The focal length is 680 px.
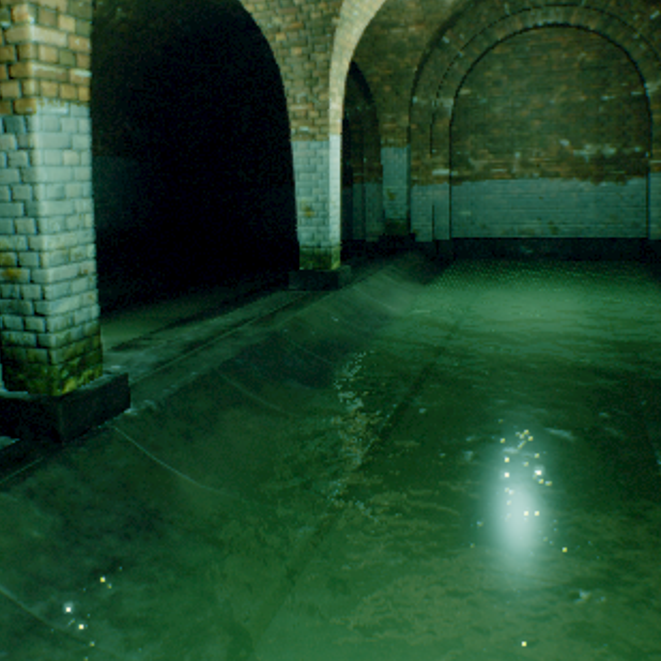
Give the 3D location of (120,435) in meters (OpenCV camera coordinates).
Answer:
(-1.23, 0.59, 3.96)

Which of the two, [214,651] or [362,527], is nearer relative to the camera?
[214,651]

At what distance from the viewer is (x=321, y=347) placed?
21.2ft

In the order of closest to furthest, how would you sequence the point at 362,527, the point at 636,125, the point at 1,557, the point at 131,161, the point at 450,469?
the point at 1,557 → the point at 362,527 → the point at 450,469 → the point at 636,125 → the point at 131,161

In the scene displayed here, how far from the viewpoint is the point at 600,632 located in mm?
3055

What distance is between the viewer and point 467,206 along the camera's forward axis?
42.0 ft

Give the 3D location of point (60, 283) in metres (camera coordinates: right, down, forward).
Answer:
(-1.54, -0.28, 3.73)

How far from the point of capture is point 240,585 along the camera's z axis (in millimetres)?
3101

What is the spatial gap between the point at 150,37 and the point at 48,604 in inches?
425

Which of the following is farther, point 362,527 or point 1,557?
point 362,527

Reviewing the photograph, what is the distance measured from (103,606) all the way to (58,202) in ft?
6.85

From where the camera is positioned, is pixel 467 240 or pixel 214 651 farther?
pixel 467 240

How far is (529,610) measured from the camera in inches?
125

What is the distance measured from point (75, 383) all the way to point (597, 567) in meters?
2.88

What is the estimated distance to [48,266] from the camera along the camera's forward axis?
3.62 m

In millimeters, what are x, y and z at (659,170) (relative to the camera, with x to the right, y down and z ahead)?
(5281, -2674, 11481)

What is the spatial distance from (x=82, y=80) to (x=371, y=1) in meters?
5.31

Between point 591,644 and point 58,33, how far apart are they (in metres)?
3.84

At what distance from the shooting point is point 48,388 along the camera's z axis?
3.82 m

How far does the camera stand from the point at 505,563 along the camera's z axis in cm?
353

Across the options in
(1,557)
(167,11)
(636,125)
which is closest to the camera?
(1,557)

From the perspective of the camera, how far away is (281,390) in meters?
5.34

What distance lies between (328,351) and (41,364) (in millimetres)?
3085
